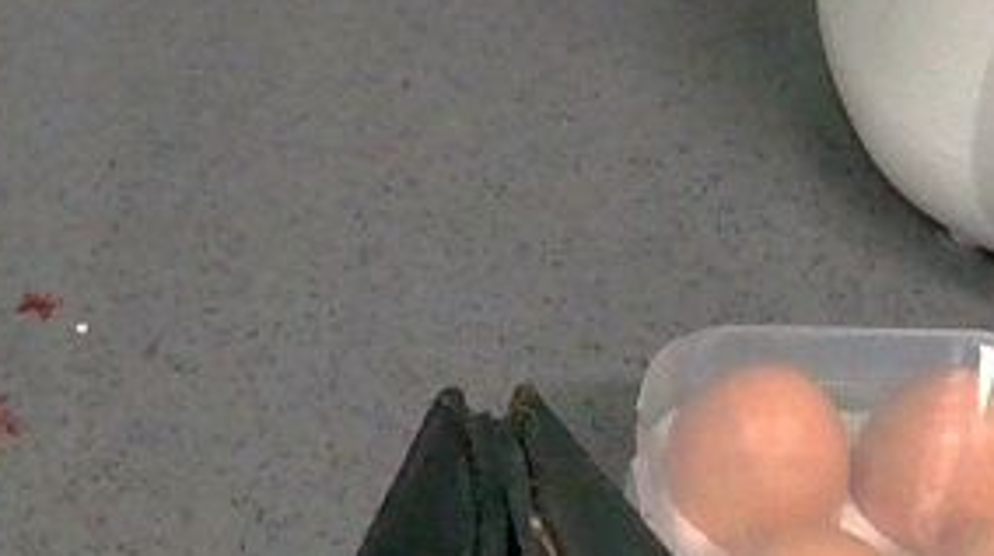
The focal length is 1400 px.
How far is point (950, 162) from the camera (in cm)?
43.4
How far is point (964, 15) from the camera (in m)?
0.417
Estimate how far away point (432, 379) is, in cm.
40.0
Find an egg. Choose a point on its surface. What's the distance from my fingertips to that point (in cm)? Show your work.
Where the fingertips would meet: pixel (462, 441), depth: about 10.2 cm
Egg: pixel (757, 438), depth: about 31.5 cm
Forward = object depth - fingertip depth = 31.5 - 10.2 = 21.3 cm
Right of the fingertips: about 8.5 cm
Down from the fingertips: about 4.5 cm
Straight-line distance = sqrt(forward^2 + right^2 + down^2) = sqrt(21.3^2 + 8.5^2 + 4.5^2) = 23.4 cm
